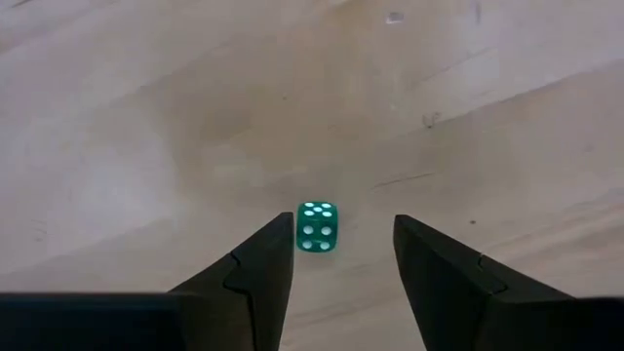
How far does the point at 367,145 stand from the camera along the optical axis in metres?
0.108

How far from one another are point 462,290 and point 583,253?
0.321ft

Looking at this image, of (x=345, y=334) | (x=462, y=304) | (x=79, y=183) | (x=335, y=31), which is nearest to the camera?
(x=462, y=304)

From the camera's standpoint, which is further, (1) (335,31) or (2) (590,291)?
(2) (590,291)

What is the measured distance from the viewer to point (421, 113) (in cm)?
10.3

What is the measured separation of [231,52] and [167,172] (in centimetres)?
4.8

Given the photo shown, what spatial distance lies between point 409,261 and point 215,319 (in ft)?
0.203

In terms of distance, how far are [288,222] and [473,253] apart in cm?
5.3

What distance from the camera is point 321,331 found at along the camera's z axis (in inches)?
5.62

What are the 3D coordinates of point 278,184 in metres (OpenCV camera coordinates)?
(-0.013, 0.002, 0.113)

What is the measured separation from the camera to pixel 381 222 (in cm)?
12.0

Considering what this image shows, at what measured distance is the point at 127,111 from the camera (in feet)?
0.337

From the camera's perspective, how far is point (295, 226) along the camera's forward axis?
0.117m

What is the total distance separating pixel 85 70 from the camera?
3.85 inches

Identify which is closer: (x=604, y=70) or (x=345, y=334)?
(x=604, y=70)

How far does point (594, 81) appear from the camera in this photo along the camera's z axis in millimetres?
99

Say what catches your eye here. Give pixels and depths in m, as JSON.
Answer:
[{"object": "small green die", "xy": [317, 226], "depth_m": 0.111}]

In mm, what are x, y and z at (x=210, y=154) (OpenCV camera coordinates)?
(-36, -8, 109)
